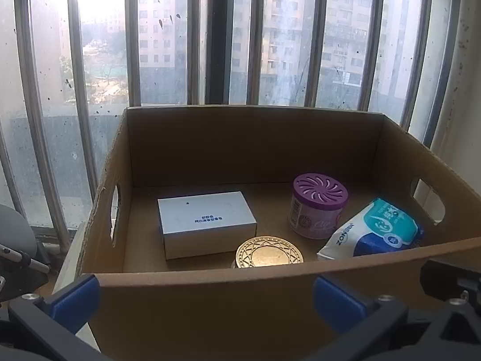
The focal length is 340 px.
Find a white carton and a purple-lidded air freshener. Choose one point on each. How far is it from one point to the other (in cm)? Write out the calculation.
White carton: pixel (210, 222), depth ~ 32.4 cm
Purple-lidded air freshener: pixel (321, 196), depth ~ 33.8 cm
Difference in the image plane ~ 11.8 cm
Depth difference = 33.8 - 32.4 = 1.4 cm
Straight-line distance = sqrt(difference in the image plane**2 + depth difference**2) = sqrt(11.8**2 + 1.4**2) = 11.9 cm
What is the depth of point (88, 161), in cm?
67.6
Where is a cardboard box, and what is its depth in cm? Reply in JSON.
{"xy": [203, 312], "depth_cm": 18.2}
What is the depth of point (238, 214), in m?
0.34
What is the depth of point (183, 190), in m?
0.44
